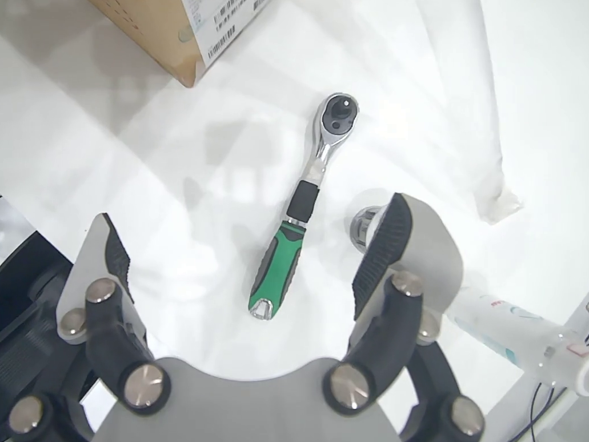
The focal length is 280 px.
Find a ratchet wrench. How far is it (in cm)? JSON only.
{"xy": [333, 122], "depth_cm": 23.4}
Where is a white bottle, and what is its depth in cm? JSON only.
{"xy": [546, 350], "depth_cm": 16.1}
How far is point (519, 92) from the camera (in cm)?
24.7
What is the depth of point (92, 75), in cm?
25.3
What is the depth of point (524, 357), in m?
0.172
